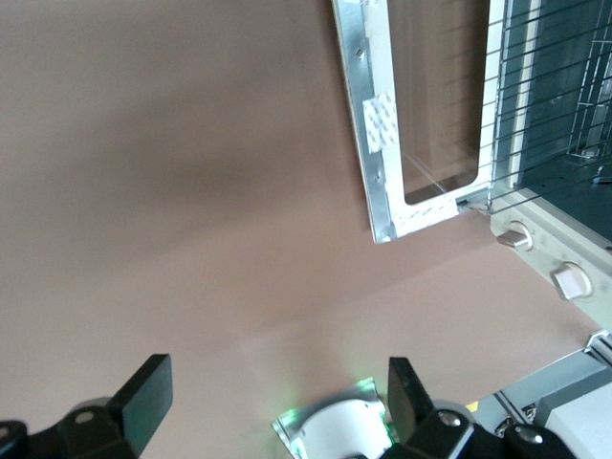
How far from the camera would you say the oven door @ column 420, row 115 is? Maybe 373 millimetres.
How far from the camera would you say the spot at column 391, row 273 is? Maybe 498 millimetres.
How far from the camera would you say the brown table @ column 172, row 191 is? Maybe 340 millimetres.
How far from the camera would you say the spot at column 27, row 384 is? Maybe 416 millimetres.
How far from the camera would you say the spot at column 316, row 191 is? Maybe 389 millimetres.
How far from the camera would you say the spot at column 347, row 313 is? Maybe 518 millimetres.
